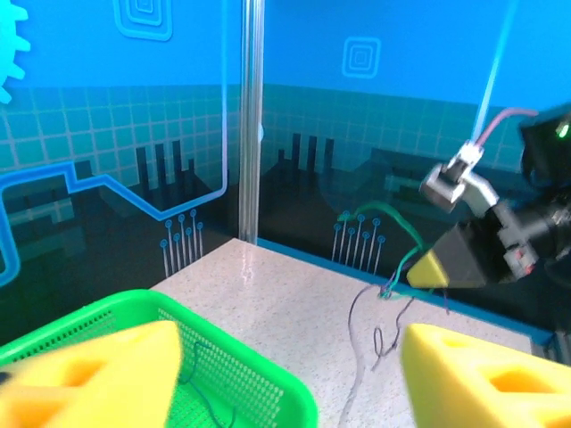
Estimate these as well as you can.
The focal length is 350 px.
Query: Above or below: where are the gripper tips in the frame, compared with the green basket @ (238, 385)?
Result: above
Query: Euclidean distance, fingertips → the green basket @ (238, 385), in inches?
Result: 16 in
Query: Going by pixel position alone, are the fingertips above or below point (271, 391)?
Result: above
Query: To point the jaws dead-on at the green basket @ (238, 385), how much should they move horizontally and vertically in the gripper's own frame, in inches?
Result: left 3 in, then down 13 in
